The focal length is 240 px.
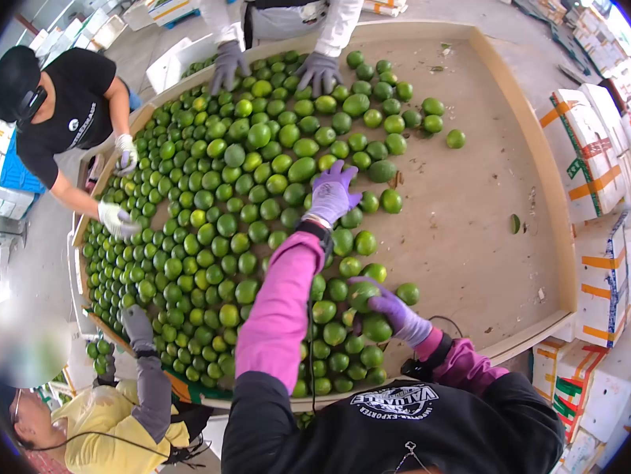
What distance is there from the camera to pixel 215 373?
0.556 metres

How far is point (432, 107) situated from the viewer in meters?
0.517

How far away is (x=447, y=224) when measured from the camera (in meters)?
0.536

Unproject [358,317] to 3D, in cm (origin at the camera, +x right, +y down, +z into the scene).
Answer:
(7.6, 14.1, 40.6)

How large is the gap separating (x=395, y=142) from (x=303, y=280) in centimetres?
39.0

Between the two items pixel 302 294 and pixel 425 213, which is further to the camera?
pixel 425 213

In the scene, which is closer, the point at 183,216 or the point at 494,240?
the point at 494,240

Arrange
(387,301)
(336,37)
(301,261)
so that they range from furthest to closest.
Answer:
(336,37), (301,261), (387,301)

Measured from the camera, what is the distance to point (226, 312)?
1.823 feet

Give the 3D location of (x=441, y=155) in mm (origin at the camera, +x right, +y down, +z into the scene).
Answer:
(334, -214, 553)

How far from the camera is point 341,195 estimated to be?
1.504ft

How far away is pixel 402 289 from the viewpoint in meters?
0.514

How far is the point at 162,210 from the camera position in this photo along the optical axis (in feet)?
2.229

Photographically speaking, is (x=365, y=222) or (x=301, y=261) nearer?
(x=301, y=261)

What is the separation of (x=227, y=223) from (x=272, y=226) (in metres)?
0.114

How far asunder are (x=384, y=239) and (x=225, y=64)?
65.4cm

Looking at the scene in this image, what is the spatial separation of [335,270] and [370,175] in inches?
9.29

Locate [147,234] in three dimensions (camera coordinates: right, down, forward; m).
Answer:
(-0.531, -0.003, 0.634)

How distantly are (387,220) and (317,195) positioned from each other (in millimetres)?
192

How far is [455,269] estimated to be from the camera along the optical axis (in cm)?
52.5

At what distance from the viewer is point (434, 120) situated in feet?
1.707

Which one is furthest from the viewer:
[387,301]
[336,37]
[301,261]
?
[336,37]

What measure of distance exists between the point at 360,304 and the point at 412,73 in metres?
0.684
